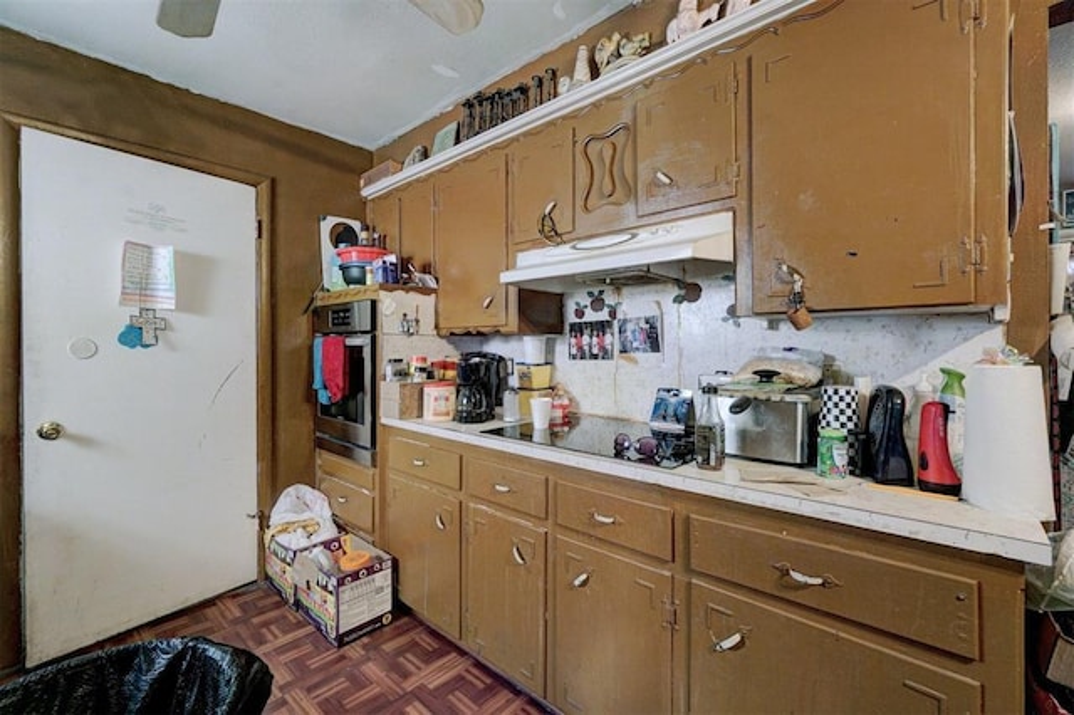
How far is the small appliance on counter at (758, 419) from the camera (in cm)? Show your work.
Opposite edges: (699, 383), (817, 400)
Actual size ~ 36.6 cm
Size in pixels = sqrt((817 - 699)**2 + (400 - 383)**2) = 119 px
Focal length ~ 460 px
Depth = focal length * actual size / size in pixels = 460 * 36.6 / 119 = 141.5 cm
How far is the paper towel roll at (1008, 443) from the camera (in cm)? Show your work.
Opposite edges: (1009, 364), (1008, 514)
Actual size ~ 32.0 cm
Size in pixels = sqrt((1009 - 1008)**2 + (514 - 364)**2) = 150 px
Depth = focal length * actual size / size in pixels = 460 * 32.0 / 150 = 98.1 cm
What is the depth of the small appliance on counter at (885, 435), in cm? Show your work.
Opposite edges: (885, 385), (889, 484)
Actual size ~ 26.4 cm
Size in pixels = sqrt((889 - 885)**2 + (484 - 385)**2) = 99 px
Depth = focal length * actual size / size in pixels = 460 * 26.4 / 99 = 122.7 cm
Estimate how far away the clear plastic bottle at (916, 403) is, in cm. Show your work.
Opposite edges: (929, 375), (914, 469)
Actual size ~ 26.8 cm
Size in pixels = sqrt((929 - 914)**2 + (469 - 375)**2) = 95 px
Depth = focal length * actual size / size in pixels = 460 * 26.8 / 95 = 129.8 cm
